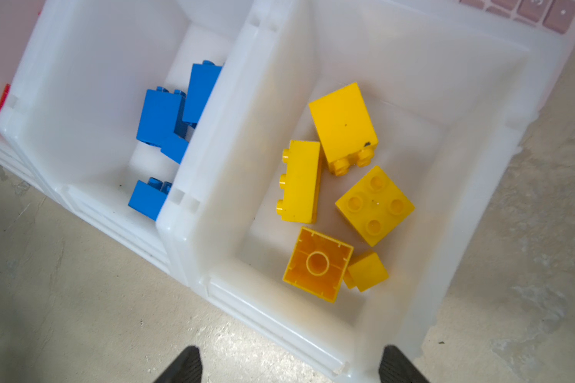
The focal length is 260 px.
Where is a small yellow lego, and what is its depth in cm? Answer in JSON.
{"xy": [376, 206], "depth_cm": 14.7}
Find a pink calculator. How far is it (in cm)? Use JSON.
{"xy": [555, 11], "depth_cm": 15.8}
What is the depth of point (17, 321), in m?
0.239
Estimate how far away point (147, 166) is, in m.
0.219
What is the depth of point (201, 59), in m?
0.215
